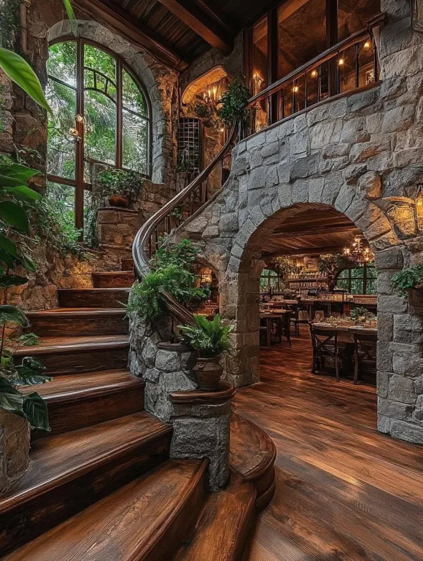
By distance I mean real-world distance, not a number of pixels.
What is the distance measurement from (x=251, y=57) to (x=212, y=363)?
18.1ft

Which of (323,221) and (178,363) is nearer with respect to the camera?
(178,363)

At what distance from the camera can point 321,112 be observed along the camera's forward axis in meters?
3.33

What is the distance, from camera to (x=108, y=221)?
5281 millimetres

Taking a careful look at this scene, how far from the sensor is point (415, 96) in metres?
2.76

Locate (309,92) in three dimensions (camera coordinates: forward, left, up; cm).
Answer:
(721, -232, 444)

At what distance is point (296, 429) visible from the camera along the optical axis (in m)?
2.92

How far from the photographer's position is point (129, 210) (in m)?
5.51

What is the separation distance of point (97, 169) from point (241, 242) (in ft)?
10.8

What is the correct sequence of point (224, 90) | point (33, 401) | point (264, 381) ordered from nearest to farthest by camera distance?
point (33, 401) → point (264, 381) → point (224, 90)

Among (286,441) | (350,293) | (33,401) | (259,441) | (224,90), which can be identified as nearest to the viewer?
(33,401)

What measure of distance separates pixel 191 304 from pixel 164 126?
5704 mm

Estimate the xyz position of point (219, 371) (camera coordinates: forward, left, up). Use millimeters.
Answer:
(1715, -46, -514)

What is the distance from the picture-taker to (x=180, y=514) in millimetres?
1334

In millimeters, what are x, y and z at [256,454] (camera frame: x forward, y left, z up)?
(1996, -294, -1144)

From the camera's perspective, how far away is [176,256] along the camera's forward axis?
9.12ft

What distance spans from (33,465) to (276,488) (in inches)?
60.0

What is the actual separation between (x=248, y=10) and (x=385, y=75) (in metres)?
3.30

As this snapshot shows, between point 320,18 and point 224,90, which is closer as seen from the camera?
point 320,18

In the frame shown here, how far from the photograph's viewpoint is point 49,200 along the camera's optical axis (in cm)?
412

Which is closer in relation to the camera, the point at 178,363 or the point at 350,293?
the point at 178,363

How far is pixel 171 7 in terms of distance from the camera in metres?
4.52

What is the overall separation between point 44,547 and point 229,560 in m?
0.73
